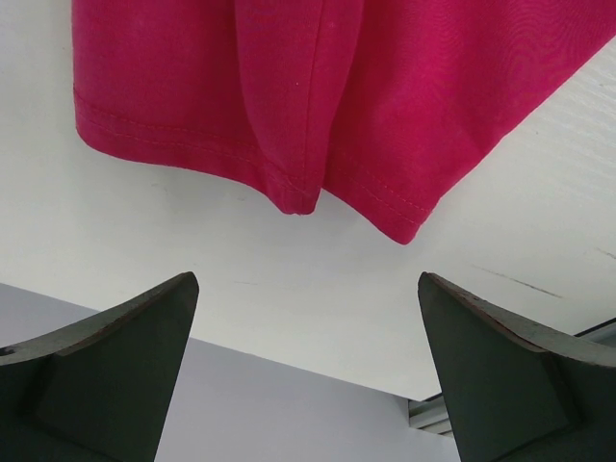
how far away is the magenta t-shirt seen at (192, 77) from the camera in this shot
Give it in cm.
13.2 cm

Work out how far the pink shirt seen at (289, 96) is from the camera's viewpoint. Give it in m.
0.125 m

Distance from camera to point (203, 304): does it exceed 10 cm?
yes

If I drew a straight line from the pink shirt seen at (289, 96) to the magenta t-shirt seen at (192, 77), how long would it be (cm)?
3.6 cm

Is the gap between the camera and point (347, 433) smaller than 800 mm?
yes

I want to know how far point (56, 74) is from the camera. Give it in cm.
15.3 cm

